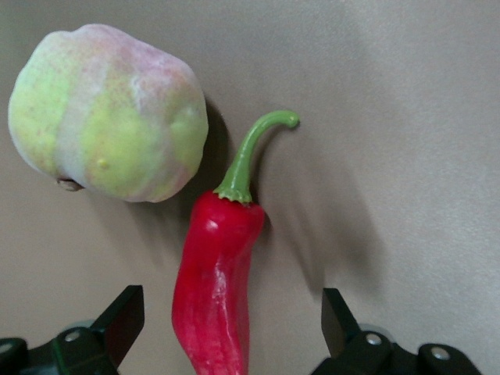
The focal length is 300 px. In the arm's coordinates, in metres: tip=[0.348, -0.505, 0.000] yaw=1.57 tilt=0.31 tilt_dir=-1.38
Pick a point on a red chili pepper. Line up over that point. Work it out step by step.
Red chili pepper: at (216, 292)
Where the gripper would land: (233, 305)
Error right in the image ≈ 0.004 m
Error up in the image ≈ 0.023 m
Image right, in the arm's axes = (cos(yaw), sin(yaw)) = (cos(1.57), sin(1.57)) = (0.001, 1.000)
Image up, in the arm's axes = (-sin(yaw), cos(yaw)) = (-1.000, 0.001)
Move = error right · image right + error up · image up = 0.004 · (0.001, 1.000) + 0.023 · (-1.000, 0.001) = (-0.023, 0.004) m
New position = tip + move = (0.348, -0.505) + (-0.023, 0.004) = (0.325, -0.501) m
Distance to move = √((-0.023)² + 0.004²) = 0.023 m
Lined up before the move (within 0.02 m)? 0.023 ≥ 0.02, so no
